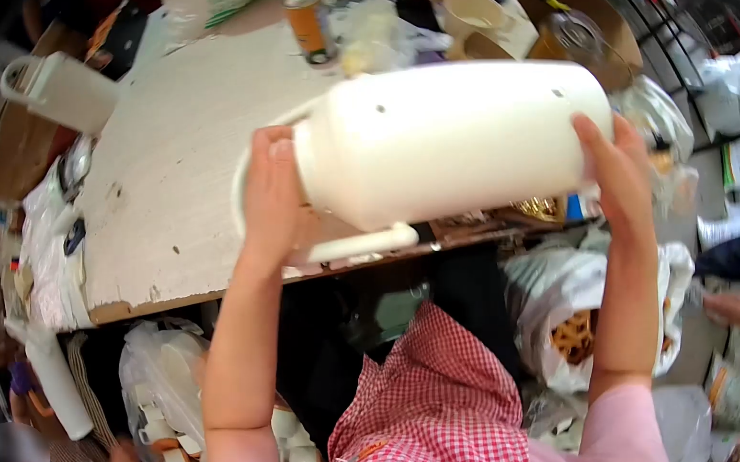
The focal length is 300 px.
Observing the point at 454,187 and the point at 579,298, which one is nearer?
the point at 454,187

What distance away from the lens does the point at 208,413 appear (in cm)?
24.5

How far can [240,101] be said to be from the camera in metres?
0.505

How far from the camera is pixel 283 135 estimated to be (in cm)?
25.9

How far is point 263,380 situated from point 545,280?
0.733 meters

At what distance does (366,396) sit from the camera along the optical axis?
456mm

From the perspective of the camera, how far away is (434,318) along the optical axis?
54.9 cm

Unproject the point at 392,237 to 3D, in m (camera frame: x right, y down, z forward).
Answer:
(0.021, 0.006, 0.272)

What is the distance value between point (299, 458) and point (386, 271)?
0.717m

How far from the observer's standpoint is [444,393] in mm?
429

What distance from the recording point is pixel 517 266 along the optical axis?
0.865m

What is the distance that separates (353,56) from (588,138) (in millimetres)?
361

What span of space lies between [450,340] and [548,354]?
0.249 metres

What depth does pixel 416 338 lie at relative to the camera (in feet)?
1.868

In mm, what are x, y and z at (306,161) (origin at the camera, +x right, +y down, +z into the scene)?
(-55, -60, 244)

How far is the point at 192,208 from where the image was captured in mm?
475

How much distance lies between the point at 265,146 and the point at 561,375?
29.20 inches

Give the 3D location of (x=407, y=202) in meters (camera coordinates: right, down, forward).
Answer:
(0.031, -0.024, 0.248)

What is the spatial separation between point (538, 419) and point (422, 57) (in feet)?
2.523
